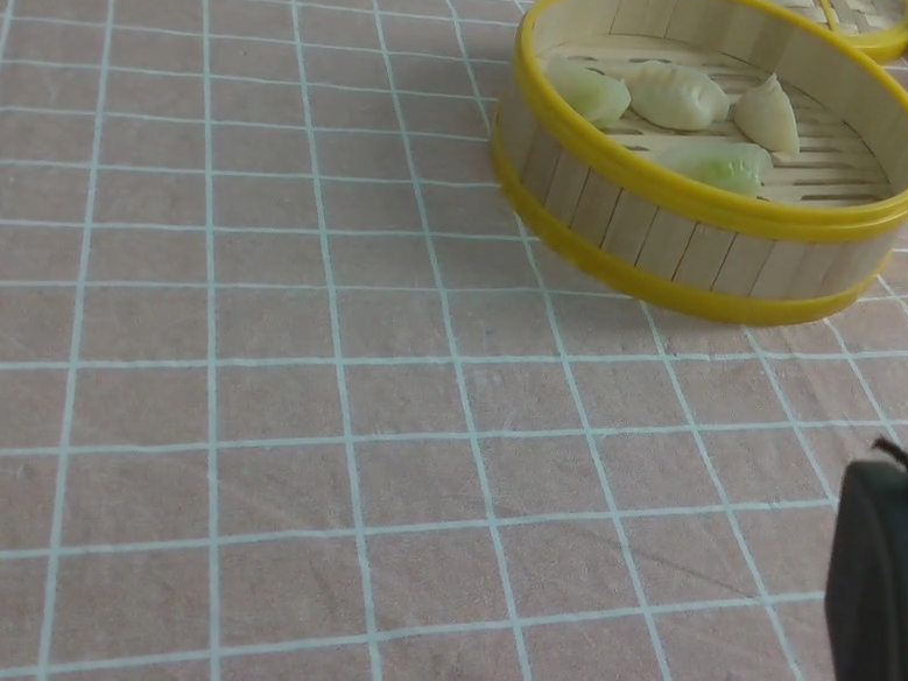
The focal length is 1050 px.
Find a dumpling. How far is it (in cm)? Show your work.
Pixel: (680, 99)
Opposite edges: (669, 129), (683, 66)
Span in the image = sqrt((683 - 669)^2 + (129 - 66)^2) = 65 px
Physical span: about 3.4 cm
Depth = focal length * physical span / span in the image = 1050 * 3.4 / 65 = 54.9 cm
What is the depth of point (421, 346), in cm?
44.7
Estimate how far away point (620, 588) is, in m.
0.381
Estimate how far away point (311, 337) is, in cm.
43.5
